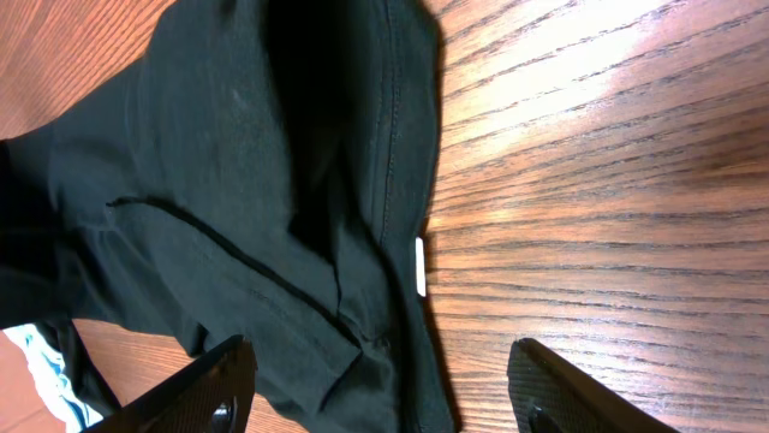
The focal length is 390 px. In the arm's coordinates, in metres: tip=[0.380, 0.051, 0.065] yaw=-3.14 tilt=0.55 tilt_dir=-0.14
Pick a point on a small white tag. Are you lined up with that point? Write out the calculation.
Small white tag: at (421, 245)
Spot straight below the gripper: (479, 248)
Offset right in the image ≈ -0.025 m
Offset up in the image ≈ -0.005 m
Image right, in the arm's axes = (cos(yaw), sin(yaw)) = (cos(-3.14), sin(-3.14)) = (-1.000, -0.002)
Image up, in the arm's axes = (-sin(yaw), cos(yaw)) = (0.002, -1.000)
Move = offset right * image right + offset up * image up = -0.025 * (-1.000, -0.002) + (-0.005) * (0.002, -1.000) = (0.025, 0.005) m
New position = tip + move = (0.380, 0.051) + (0.025, 0.005) = (0.405, 0.056) m
Length of the move = sqrt(0.025^2 + 0.005^2) = 0.025 m
Lined up (within 0.02 m)? 0.025 >= 0.02, so no
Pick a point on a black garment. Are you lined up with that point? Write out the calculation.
Black garment: at (231, 173)
Spot straight below the gripper: (479, 248)
Offset right in the image ≈ -0.096 m
Offset up in the image ≈ 0.024 m
Image right, in the arm's axes = (cos(yaw), sin(yaw)) = (cos(-3.14), sin(-3.14)) = (-1.000, -0.002)
Image up, in the arm's axes = (-sin(yaw), cos(yaw)) = (0.002, -1.000)
Move = offset right * image right + offset up * image up = -0.096 * (-1.000, -0.002) + 0.024 * (0.002, -1.000) = (0.096, -0.024) m
New position = tip + move = (0.380, 0.051) + (0.096, -0.024) = (0.476, 0.027) m
Length of the move = sqrt(0.096^2 + (-0.024)^2) = 0.099 m
Lined up (within 0.02 m)? 0.099 >= 0.02, so no
